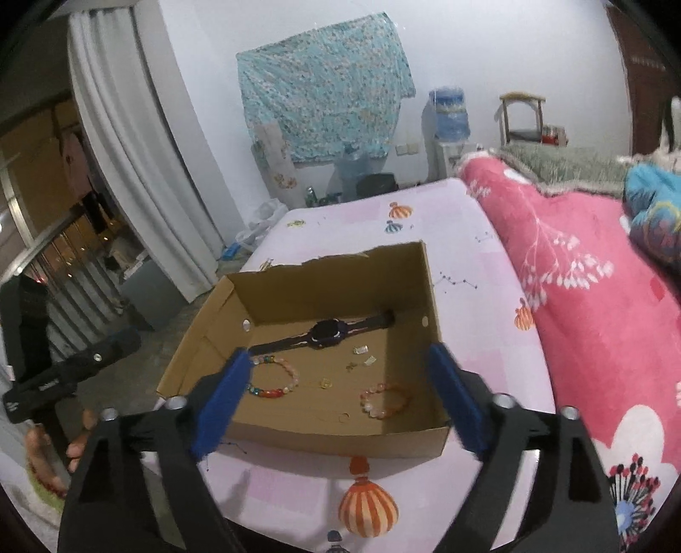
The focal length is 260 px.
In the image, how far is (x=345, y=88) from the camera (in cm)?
155.1

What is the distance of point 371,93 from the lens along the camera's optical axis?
60.87 inches

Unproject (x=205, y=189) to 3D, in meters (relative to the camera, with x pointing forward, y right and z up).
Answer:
(1.663, -0.965, 0.669)

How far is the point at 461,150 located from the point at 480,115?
0.402 meters

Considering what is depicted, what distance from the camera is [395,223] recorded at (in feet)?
1.925

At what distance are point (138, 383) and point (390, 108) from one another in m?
2.454

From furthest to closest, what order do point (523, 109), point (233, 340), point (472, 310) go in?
point (523, 109) → point (233, 340) → point (472, 310)

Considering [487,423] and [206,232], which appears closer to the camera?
[487,423]

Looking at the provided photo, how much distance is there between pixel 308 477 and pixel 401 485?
0.101 m

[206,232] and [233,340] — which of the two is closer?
[233,340]

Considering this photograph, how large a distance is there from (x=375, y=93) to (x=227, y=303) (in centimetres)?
187.5

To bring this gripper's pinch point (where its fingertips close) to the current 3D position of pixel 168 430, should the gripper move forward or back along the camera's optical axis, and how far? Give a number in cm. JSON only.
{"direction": "back", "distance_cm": 7.4}

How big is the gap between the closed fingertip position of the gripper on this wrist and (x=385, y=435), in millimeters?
76

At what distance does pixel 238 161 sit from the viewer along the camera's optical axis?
5.700 ft

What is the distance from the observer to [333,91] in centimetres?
157.9

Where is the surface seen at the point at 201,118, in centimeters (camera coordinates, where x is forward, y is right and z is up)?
(133.1, -90.7, 108.6)

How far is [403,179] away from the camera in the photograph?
197.3 cm

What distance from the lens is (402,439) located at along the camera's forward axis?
15.6cm

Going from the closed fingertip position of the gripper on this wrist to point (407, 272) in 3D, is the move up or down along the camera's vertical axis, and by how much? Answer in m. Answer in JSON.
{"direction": "up", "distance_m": 0.048}

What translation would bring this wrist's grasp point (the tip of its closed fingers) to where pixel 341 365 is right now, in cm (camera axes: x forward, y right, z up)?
(20.6, 0.5, -7.5)

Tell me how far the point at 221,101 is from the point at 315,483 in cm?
218.5

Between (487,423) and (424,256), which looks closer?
(487,423)

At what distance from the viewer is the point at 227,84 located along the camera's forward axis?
151.3 cm

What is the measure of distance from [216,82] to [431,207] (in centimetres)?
192.0

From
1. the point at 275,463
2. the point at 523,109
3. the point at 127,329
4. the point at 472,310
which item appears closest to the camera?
the point at 127,329

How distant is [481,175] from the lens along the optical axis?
575mm

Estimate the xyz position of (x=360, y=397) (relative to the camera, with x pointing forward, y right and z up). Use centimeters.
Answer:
(29.0, 2.8, -13.8)
